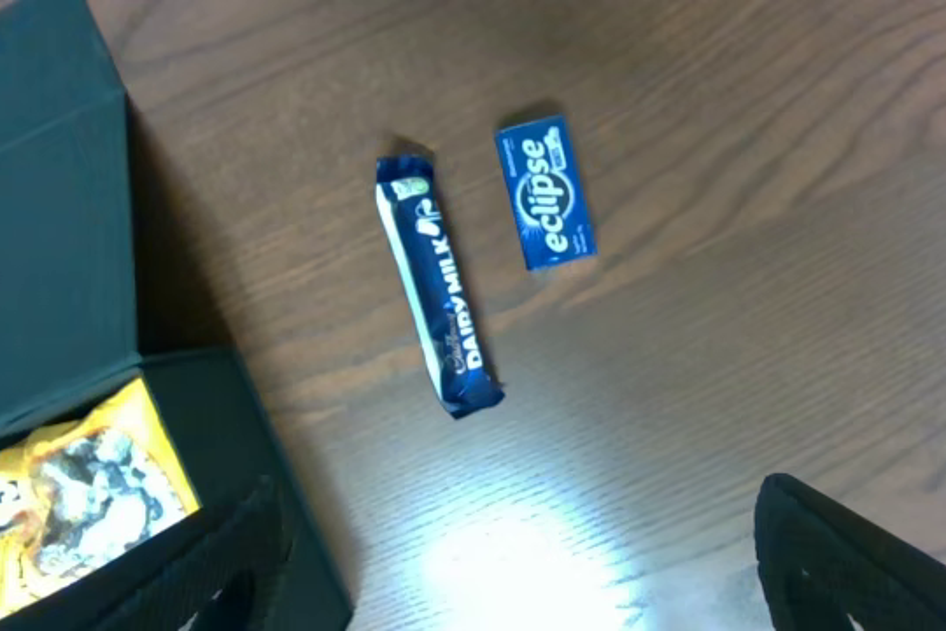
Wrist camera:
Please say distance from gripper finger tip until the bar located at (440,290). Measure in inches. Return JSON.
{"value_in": 8.6}
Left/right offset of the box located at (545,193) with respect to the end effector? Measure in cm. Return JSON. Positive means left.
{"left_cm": -1.7}
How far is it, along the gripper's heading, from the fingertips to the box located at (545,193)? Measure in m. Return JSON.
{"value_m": 0.230}
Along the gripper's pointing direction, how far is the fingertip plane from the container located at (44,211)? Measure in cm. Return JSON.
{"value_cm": 23.5}
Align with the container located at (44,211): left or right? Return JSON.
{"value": "left"}
